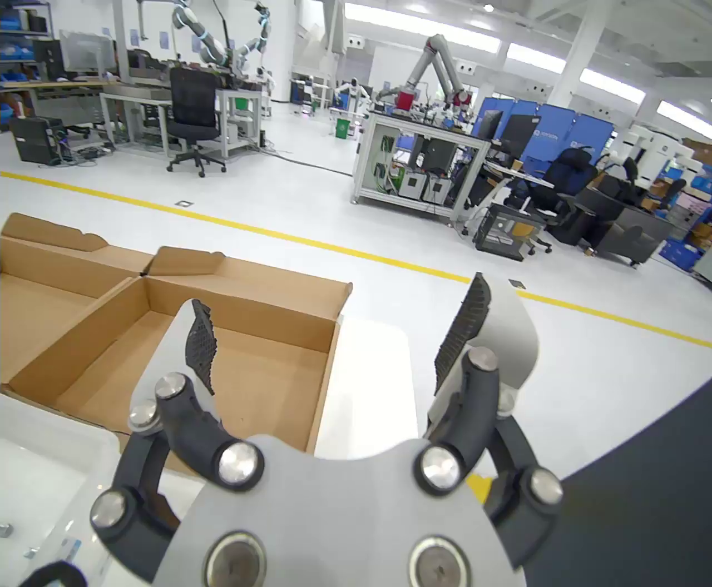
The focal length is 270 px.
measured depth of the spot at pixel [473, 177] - 108.8 inches
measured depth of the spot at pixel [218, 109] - 120.4 inches
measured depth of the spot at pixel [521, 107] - 110.6 inches
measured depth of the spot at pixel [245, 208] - 96.2 inches
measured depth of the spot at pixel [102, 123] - 132.7 inches
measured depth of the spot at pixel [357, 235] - 94.4 inches
